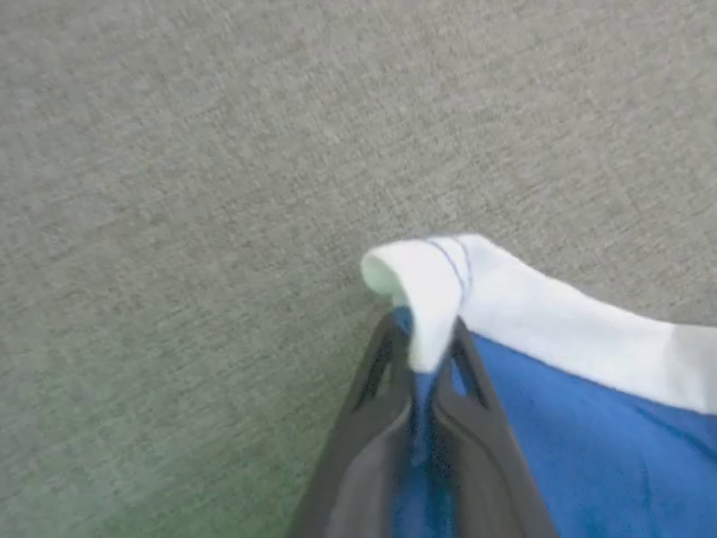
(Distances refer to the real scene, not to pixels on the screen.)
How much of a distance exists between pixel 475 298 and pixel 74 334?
0.076 m

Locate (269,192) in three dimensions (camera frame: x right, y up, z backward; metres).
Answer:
(-0.017, 0.015, -0.107)

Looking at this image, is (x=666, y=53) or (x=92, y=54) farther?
(x=666, y=53)

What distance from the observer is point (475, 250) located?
4.36 inches

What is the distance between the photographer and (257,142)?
0.356 ft

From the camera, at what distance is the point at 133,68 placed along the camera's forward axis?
0.350 feet

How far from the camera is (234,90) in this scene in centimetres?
10.9

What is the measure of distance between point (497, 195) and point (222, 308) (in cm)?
6.2

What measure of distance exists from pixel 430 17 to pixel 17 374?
0.354 feet

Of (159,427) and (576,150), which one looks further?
(576,150)

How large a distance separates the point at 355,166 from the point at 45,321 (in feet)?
0.206

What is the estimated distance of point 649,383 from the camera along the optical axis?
0.126m

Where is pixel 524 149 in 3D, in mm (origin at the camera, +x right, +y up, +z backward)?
(37, 27, -120)

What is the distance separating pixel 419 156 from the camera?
0.375ft

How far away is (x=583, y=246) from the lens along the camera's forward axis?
0.390ft

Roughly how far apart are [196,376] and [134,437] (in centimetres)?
1.4

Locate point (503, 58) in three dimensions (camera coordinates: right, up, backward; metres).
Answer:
(0.033, 0.049, -0.123)

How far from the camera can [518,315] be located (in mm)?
117

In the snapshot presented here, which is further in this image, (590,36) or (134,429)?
(590,36)

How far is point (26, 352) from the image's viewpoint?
94 mm

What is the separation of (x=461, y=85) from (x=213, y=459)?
0.092 m
